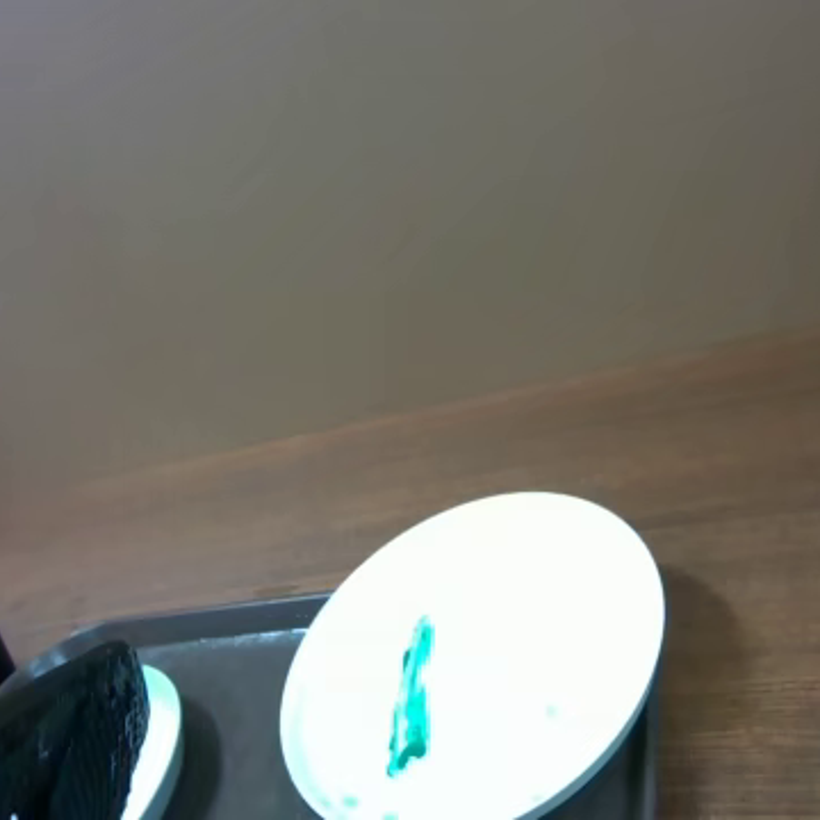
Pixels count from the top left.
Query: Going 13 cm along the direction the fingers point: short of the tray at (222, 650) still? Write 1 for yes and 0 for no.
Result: 1
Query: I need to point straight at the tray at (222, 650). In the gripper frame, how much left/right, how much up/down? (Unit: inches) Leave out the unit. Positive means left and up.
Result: 6.6, -9.5
